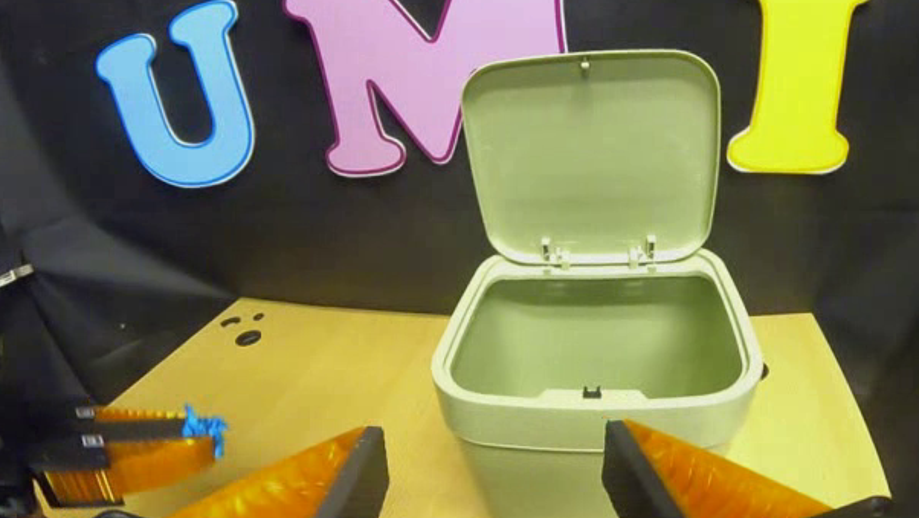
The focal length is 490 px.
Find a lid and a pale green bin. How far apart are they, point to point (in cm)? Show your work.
Lid: pixel (585, 124), depth ≈ 33.8 cm
Pale green bin: pixel (599, 327), depth ≈ 43.2 cm
Difference across the image ≈ 19.0 cm
Depth difference = 43.2 - 33.8 = 9.4 cm
Straight-line distance = sqrt(difference across the image^2 + depth difference^2) = sqrt(19.0^2 + 9.4^2) = 21.2 cm
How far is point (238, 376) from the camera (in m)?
0.670
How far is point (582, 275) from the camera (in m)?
0.389
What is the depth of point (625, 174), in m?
0.351
